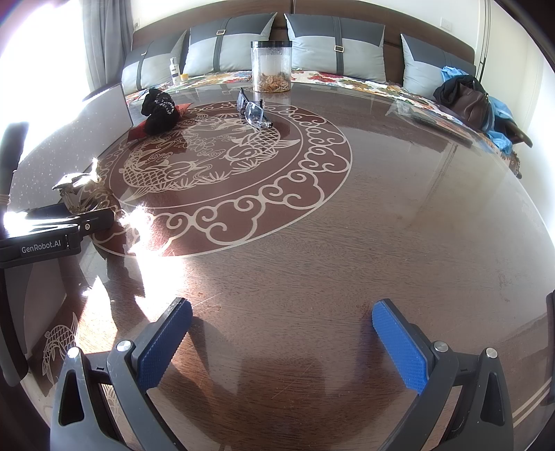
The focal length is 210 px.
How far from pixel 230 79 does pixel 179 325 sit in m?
1.029

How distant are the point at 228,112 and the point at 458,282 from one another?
359 millimetres

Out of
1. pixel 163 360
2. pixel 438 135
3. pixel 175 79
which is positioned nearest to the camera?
pixel 163 360

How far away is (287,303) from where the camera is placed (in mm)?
115

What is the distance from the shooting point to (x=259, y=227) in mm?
147

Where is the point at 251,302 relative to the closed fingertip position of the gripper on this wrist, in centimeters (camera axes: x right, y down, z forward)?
(-1.8, -0.1, -1.4)

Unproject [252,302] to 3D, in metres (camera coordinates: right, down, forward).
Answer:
(-0.016, 0.036, 0.115)

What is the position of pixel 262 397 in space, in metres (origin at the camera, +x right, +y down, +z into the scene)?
(-0.009, 0.079, 0.084)

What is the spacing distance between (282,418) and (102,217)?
0.637 ft

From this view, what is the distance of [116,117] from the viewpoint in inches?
9.85

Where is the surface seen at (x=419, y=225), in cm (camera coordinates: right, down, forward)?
(11.3, -1.1, 15.0)

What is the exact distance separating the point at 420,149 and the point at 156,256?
0.330 metres

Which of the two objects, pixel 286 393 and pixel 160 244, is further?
pixel 160 244

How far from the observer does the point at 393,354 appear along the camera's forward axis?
0.078 metres

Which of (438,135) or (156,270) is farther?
(438,135)

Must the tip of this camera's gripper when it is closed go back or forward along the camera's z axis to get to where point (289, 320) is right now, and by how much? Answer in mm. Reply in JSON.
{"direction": "back", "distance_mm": 20}

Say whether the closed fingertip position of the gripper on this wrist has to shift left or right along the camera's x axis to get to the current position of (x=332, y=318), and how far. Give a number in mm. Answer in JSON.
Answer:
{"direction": "right", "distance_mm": 27}

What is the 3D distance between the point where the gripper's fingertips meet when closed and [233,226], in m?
0.060

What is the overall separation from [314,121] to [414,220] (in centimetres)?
19.1

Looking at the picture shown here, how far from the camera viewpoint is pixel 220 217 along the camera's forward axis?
0.153m

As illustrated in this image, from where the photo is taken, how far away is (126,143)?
25.4 cm

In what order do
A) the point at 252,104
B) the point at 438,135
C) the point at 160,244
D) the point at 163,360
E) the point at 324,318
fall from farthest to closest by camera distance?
the point at 438,135 > the point at 252,104 > the point at 160,244 > the point at 324,318 > the point at 163,360

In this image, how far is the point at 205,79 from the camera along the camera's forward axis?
31.37 inches

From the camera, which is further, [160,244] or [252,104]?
[252,104]

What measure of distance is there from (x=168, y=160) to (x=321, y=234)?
18.8cm

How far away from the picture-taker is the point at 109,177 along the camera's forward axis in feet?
0.650

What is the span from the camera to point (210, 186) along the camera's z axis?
0.175 metres
